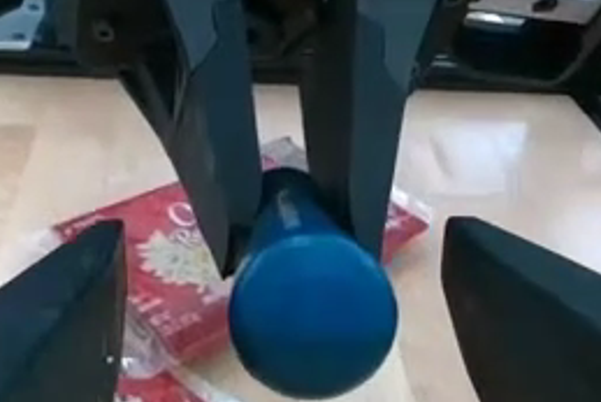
Which is closest to the camera between the popcorn bag at (177, 289) and the blue bottle at (312, 305)?
blue bottle
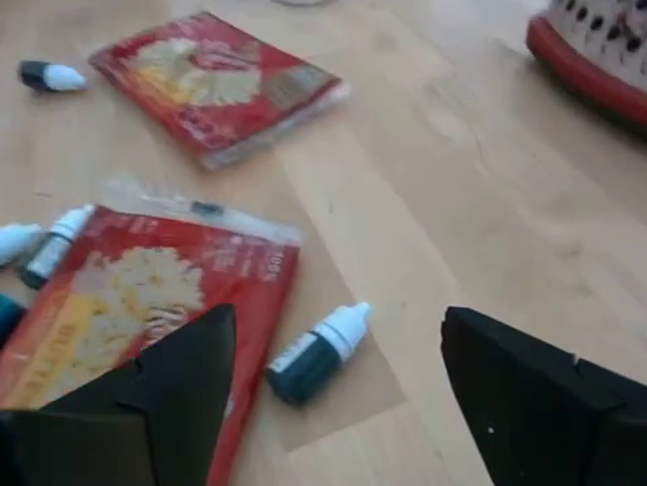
Which is closest to the camera between the popcorn bag at (228, 90) and the small bottle at (302, 370)?
small bottle
